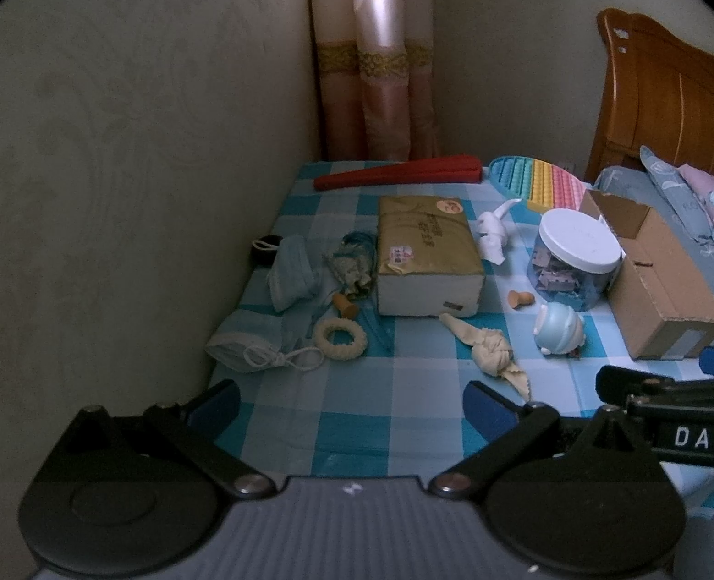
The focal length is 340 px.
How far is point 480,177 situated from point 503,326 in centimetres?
30.4

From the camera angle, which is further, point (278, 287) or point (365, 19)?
point (365, 19)

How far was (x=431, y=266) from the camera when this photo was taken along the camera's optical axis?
0.919ft

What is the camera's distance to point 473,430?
23.3cm

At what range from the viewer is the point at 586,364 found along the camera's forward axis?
263mm

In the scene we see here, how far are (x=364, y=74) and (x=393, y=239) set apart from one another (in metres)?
0.424

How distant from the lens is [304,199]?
0.488m

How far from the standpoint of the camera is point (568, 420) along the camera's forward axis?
83 millimetres

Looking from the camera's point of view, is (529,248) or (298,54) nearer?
(529,248)

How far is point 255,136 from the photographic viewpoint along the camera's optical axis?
367 mm

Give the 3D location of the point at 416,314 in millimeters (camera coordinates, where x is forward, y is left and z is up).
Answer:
(312, -55, -23)

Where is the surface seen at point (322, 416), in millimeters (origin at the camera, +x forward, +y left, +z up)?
(251, 26, -98)

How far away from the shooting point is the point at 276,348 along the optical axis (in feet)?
0.876

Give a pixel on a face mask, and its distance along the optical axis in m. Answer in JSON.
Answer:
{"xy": [246, 347], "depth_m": 0.259}

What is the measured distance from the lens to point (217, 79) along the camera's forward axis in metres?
0.258

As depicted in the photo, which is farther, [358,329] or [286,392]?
[358,329]

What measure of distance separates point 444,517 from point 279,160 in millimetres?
481

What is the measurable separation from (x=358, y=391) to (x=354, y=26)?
62.0cm
